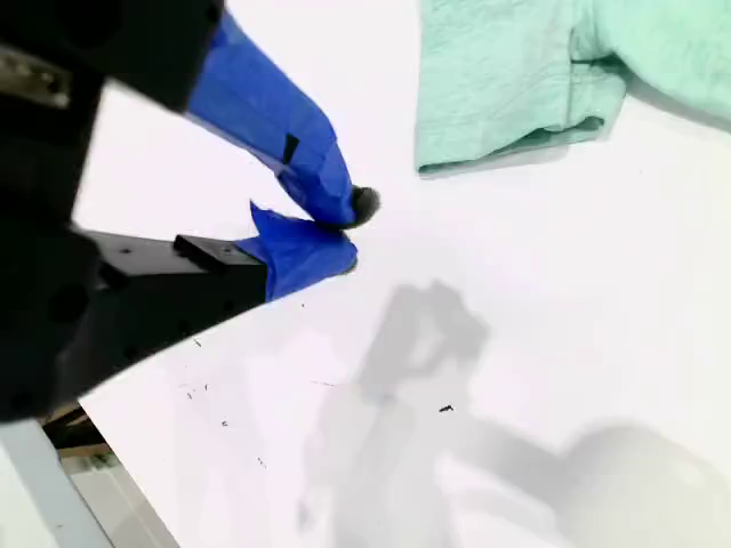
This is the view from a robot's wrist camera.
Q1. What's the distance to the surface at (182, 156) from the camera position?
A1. 8.9 inches

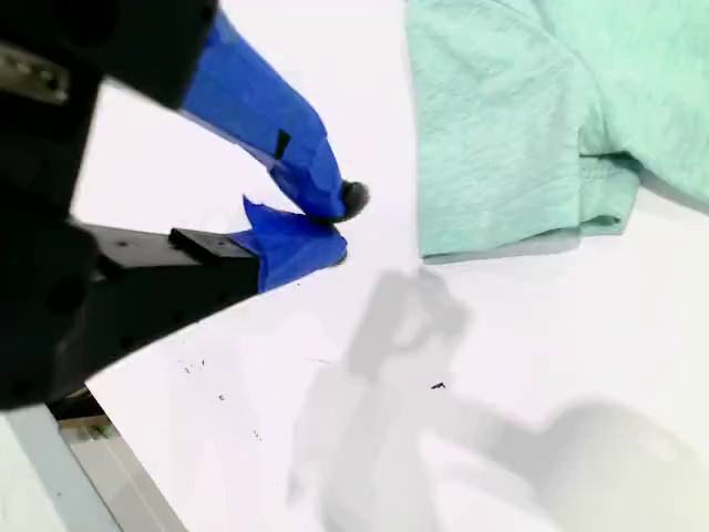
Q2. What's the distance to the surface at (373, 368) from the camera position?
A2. 6.4 inches

